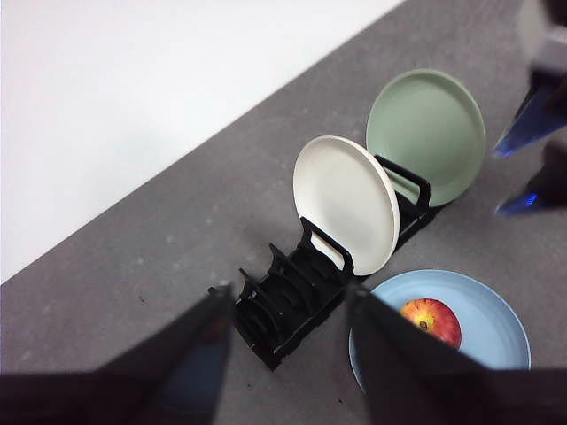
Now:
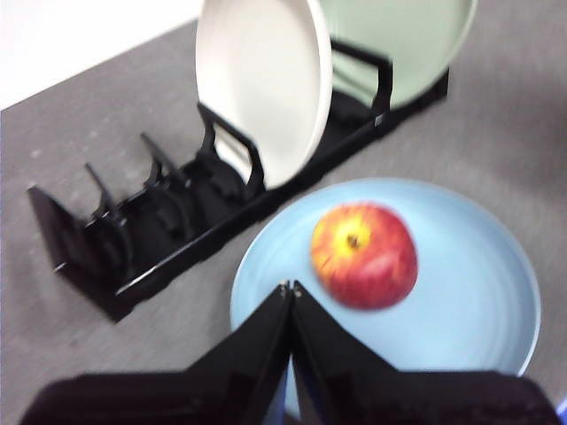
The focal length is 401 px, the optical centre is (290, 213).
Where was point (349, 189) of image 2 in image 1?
[409, 275]
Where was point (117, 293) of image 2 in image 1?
[273, 352]
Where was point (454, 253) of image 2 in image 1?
[481, 319]
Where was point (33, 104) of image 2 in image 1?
[148, 192]
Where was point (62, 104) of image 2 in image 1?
[173, 193]
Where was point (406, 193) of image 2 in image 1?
[447, 278]
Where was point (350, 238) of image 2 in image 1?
[422, 324]
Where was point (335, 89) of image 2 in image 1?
hidden
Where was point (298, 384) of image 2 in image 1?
on the gripper
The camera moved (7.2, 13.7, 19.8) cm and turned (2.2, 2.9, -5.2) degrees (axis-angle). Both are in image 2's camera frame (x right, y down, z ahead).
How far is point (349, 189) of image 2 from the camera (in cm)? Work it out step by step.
Same point in image 1: (409, 275)
Lens distortion: small
Without the rotation = (409, 275) rotated by (-2.2, -2.9, 5.2) degrees = (381, 300)
Disparity in y = 300 - 189 = 111 px
Pixels from centre = 300 - 213 = 87 px
Depth = (focal length * move down - pixels from centre * move ahead) / disparity = (401 * 13.7 - 87 * 19.8) / 111 = (5493.7 - 1722.6) / 111 = 3771.1 / 111 = 34.0 cm
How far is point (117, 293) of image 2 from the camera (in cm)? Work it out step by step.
Same point in image 1: (273, 352)
Lens distortion: small
Without the rotation = (273, 352) rotated by (-2.2, -2.9, 5.2) degrees = (239, 367)
Disparity in x = 239 - 117 = 122 px
Pixels from centre = 239 - 290 = -51 px
Depth = (focal length * move right - pixels from centre * move ahead) / disparity = (401 * 7.2 - (-51) * 19.8) / 122 = (2887.2 - (-1009.8)) / 122 = 3897 / 122 = 31.9 cm
